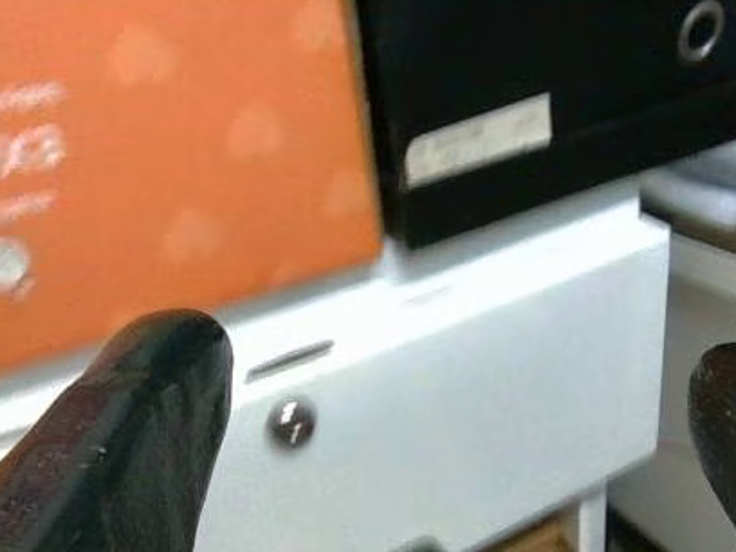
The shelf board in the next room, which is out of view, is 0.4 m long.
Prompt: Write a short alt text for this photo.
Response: An orange item with pale heart shapes stands beside a black box on a white piece of furniture, with dark gripper fingers in front.

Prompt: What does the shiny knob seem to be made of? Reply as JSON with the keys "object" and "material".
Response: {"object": "knob", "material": "metal"}

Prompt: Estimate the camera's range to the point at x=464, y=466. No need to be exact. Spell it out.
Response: Three hundred sixty-seven millimetres.

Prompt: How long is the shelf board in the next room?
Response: 0.4 m

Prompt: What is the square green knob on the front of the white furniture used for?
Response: The knob on the white furniture is round and a shiny dark metallic color, not square and green, and it looks like a handle for pulling it open.

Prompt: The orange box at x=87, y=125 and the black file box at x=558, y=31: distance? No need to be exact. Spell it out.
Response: One hundred eighty-two millimetres.

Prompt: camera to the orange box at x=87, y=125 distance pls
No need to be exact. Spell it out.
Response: Two hundred sixty-two millimetres.

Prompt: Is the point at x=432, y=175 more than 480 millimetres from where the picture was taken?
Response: No.

